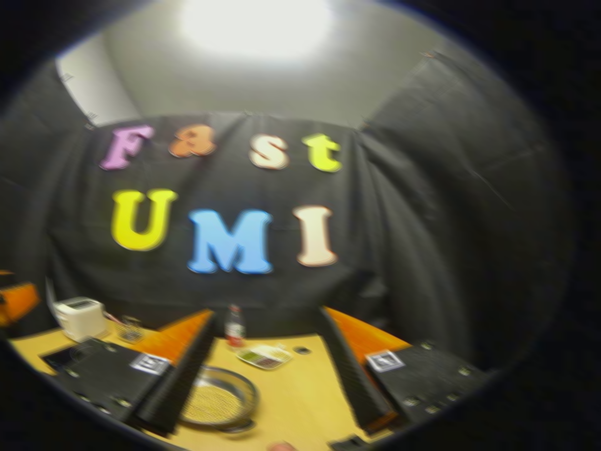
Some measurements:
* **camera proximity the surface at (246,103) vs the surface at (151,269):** The surface at (151,269).
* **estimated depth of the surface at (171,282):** 70.5 cm.
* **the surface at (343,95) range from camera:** 194.8 cm.
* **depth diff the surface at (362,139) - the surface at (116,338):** 76.4 cm.
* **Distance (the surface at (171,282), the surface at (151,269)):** 12.2 cm.
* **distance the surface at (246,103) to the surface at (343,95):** 123.8 cm.
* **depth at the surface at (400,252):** 78.2 cm.
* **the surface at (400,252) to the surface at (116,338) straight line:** 124.1 cm.
